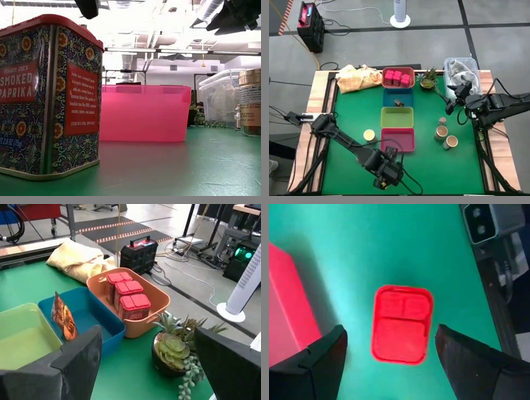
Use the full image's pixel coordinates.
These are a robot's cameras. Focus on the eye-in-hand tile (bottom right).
What's the overall length of the plain red tin lid at (401, 324)? Tell me briefly.
At full length, the plain red tin lid at (401, 324) measures close to 2.7 in.
need width of the plain red tin lid at (401, 324)
Tell me briefly.
In reality, the plain red tin lid at (401, 324) is 1.9 in wide.
How far is the plain red tin lid at (401, 324) from me, looking through this camera? Tell me briefly.
The plain red tin lid at (401, 324) has a depth from the camera of 5.7 in.
